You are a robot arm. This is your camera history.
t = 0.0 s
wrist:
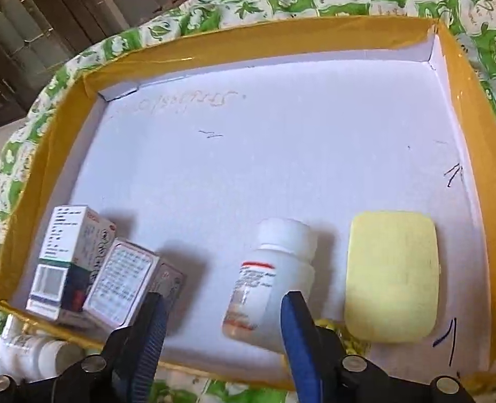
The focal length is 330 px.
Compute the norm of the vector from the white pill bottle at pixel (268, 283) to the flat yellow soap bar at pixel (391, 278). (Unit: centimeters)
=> 5.7 cm
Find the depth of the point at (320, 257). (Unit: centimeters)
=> 17.0 cm
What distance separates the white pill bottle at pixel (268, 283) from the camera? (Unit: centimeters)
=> 14.0 cm
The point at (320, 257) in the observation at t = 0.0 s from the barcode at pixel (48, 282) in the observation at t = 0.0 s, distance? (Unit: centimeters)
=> 16.2 cm
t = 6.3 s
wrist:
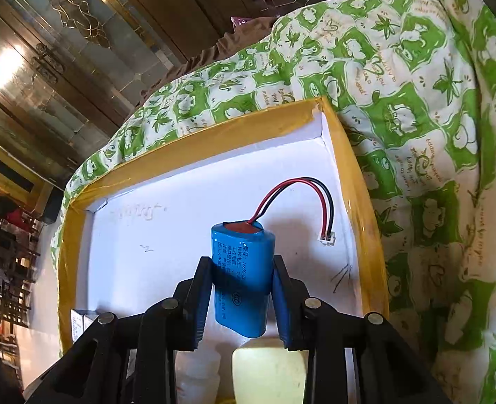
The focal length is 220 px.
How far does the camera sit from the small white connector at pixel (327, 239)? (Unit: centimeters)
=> 13.0 cm
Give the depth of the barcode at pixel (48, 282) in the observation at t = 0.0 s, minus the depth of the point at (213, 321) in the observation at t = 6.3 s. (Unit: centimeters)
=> 3.5 cm
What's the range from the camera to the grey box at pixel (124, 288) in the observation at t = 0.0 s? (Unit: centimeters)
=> 15.5 cm
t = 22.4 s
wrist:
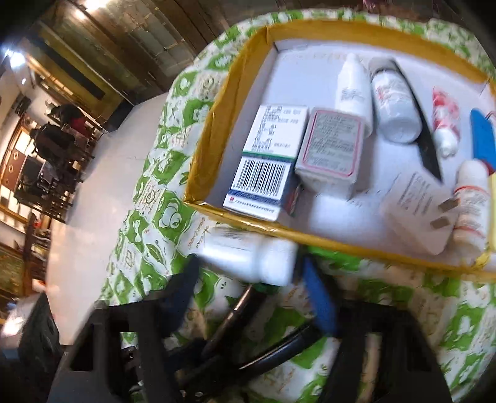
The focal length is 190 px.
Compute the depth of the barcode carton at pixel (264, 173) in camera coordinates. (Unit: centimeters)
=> 10.4 cm
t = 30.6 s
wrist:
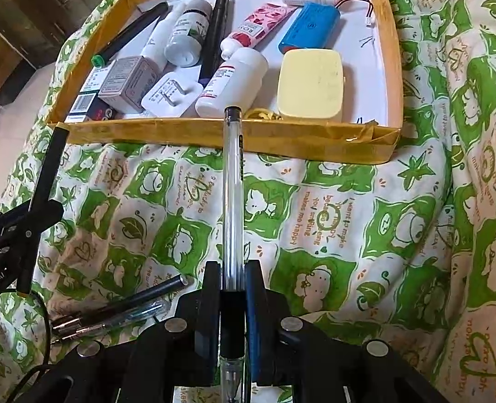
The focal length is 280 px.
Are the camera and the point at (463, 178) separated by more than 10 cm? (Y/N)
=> Y
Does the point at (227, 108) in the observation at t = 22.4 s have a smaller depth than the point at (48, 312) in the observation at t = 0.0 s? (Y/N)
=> Y
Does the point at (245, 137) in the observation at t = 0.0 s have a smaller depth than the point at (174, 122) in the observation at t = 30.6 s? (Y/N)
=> N
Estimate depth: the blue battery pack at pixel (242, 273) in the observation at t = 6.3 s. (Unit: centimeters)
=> 10.4 cm
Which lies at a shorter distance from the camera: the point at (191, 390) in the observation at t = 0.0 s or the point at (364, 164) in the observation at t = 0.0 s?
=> The point at (191, 390) in the observation at t = 0.0 s
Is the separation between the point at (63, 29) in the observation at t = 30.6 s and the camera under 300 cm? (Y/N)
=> Y
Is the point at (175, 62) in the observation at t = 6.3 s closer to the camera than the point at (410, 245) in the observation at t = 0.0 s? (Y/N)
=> N
